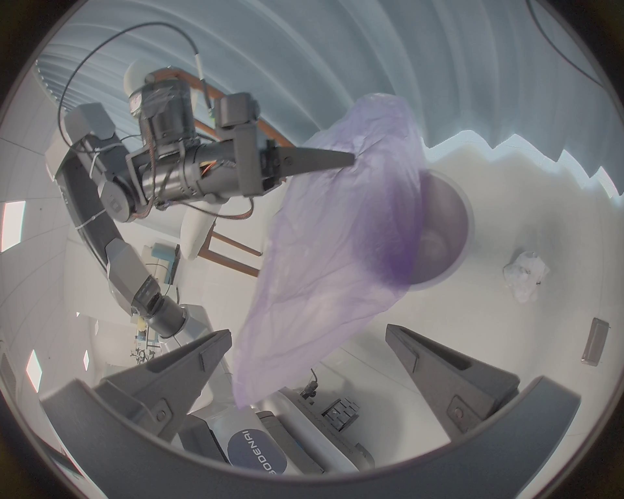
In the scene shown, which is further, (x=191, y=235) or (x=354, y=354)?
(x=354, y=354)

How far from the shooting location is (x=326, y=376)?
18.89 inches

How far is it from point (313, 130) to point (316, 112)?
17.0cm

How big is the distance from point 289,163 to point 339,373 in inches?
22.59

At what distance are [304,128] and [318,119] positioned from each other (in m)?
0.154

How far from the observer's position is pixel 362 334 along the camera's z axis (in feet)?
1.529

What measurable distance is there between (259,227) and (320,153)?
0.968 metres

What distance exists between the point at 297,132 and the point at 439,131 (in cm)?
58.1

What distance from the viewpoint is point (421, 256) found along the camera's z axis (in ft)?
1.391

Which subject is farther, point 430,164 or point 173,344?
point 430,164

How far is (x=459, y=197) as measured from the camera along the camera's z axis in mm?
205

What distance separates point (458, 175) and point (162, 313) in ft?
2.836

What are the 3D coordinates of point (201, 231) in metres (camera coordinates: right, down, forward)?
(-0.270, -0.051, 0.368)

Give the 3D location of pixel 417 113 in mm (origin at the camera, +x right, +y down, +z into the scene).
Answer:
(314, -407, 355)

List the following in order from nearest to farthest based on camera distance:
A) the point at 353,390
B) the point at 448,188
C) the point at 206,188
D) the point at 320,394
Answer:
the point at 206,188 → the point at 448,188 → the point at 353,390 → the point at 320,394

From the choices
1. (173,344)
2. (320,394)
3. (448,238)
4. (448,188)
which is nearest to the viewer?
(448,188)

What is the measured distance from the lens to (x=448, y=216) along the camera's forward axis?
0.272 m

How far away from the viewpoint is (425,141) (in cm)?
43.2

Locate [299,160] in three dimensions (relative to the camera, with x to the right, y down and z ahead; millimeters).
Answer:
(-11, -87, 148)

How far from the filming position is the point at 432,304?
0.373m

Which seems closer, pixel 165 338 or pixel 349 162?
pixel 349 162

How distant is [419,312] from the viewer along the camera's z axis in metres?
0.387

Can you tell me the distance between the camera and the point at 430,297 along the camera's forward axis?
1.248 feet
